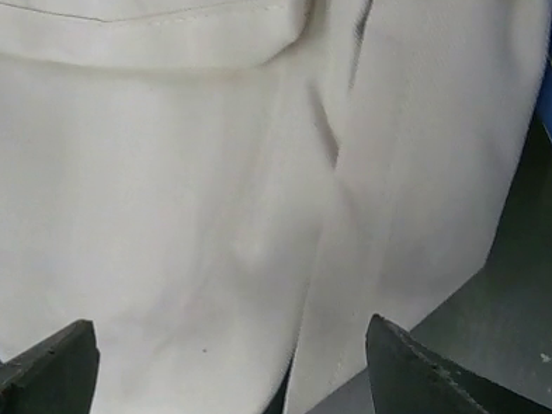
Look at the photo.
> Which one is more in the foreground, the point at (x=399, y=275) or the point at (x=181, y=216)?
point at (x=399, y=275)
> how far away is the point at (x=346, y=76) from the camera in this shot
Measure in millimeters. No need to be exact. Leave out the unit.
167
> Please report the distance between the lens and the point at (x=142, y=352). Measure in millimeters. No need to be exact. Leave out the unit.
224
> What distance separates the point at (x=346, y=76) from the point at (x=181, y=216)? Measure in millimeters. No need to be exact. Leave out the unit.
87
> Estimate the camera's range to the point at (x=187, y=371). Measure in millimeters. No need to be exact. Leave out the unit.
205
> Say which is more distant from the camera: the point at (x=433, y=183) or the point at (x=260, y=89).
point at (x=260, y=89)
